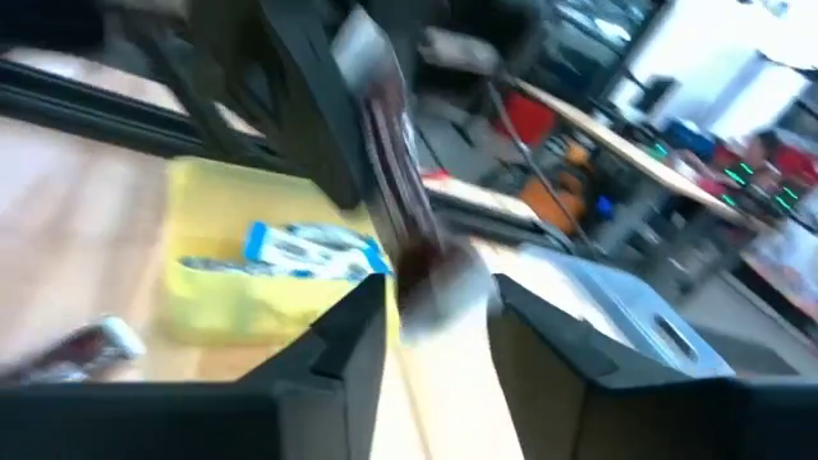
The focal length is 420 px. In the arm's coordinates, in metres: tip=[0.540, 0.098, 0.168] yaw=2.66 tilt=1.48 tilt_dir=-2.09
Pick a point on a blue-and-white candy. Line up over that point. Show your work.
Blue-and-white candy: at (307, 249)
Going straight down, the gripper lands: below the image
Offset right in the image ≈ -0.044 m
Offset up in the image ≈ 0.208 m
Image right, in the arm's axes = (cos(yaw), sin(yaw)) = (cos(2.66), sin(2.66)) = (-0.886, 0.463)
Image up, in the arm's axes = (-sin(yaw), cos(yaw)) = (-0.463, -0.886)
Move = offset right * image right + offset up * image up = -0.044 * (-0.886, 0.463) + 0.208 * (-0.463, -0.886) = (-0.057, -0.205) m
Target = tip + move = (0.540, 0.098) + (-0.057, -0.205) = (0.483, -0.107) m
Distance to move = sqrt((-0.057)^2 + (-0.205)^2) = 0.213 m
Lined up to begin with (within 0.02 m)? 0.213 >= 0.02, so no
